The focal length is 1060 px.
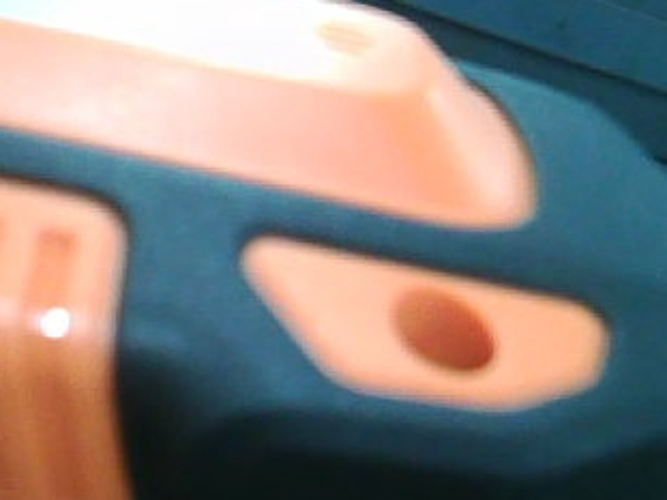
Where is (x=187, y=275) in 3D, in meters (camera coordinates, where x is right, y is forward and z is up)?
(-0.009, 0.063, -0.002)

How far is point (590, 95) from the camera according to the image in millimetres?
653

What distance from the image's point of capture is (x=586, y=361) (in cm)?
6.4

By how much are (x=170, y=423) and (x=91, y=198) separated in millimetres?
15

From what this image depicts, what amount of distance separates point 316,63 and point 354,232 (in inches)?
0.65

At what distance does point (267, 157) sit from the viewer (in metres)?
0.071

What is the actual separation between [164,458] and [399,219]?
0.021 metres

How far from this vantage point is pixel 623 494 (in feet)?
0.235

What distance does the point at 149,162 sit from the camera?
6.9 centimetres

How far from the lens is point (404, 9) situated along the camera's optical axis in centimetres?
64.0

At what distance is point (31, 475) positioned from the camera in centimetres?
6.2

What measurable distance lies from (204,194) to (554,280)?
0.023 metres

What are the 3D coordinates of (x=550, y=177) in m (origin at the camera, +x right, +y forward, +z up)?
(0.016, 0.079, 0.005)

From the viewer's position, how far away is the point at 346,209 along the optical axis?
0.229ft

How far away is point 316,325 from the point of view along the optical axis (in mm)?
63

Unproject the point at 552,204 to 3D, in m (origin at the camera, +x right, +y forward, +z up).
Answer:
(0.015, 0.076, 0.003)
